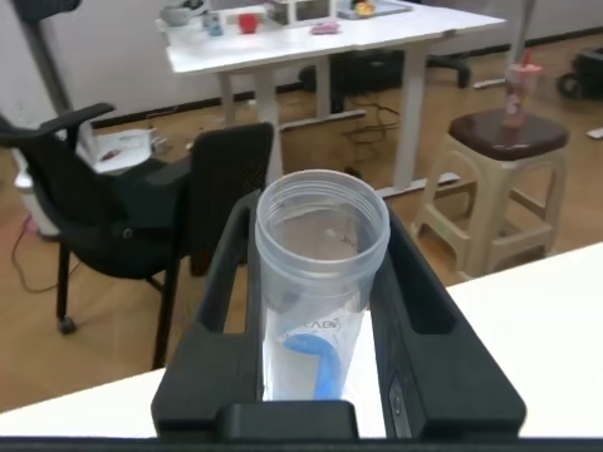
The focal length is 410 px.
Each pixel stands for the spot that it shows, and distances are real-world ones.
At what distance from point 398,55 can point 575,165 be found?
152.5 cm

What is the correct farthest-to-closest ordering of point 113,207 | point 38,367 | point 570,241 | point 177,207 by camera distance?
point 570,241
point 38,367
point 177,207
point 113,207

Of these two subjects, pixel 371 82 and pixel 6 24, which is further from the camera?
pixel 371 82

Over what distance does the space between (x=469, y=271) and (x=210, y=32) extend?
52.84 inches

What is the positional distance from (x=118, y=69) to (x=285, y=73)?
3.955ft

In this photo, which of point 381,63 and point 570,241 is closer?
point 570,241

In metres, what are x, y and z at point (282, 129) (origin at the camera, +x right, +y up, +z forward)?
(-0.126, 0.603, 2.544)

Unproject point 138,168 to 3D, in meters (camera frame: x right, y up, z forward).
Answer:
(-0.517, 0.182, 1.257)

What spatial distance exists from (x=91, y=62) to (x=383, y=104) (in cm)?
200.5

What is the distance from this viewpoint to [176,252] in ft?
2.931

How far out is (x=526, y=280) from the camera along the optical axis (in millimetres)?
443

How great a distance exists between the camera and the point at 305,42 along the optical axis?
1.405m

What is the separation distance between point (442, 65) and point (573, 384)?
3.016m

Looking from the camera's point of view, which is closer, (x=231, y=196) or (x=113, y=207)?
(x=113, y=207)

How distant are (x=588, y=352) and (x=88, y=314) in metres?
1.440

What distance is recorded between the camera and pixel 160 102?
2.960 m

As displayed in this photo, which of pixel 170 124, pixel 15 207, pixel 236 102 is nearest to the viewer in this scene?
pixel 15 207

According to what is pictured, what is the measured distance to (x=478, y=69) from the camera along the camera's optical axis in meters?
3.200

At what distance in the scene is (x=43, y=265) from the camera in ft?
5.300

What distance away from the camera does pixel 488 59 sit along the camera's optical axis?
3.384 meters

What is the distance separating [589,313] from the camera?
15.94 inches

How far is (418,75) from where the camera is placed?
1568mm

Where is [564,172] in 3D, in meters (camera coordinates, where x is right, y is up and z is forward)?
(0.822, 0.168, 1.312)
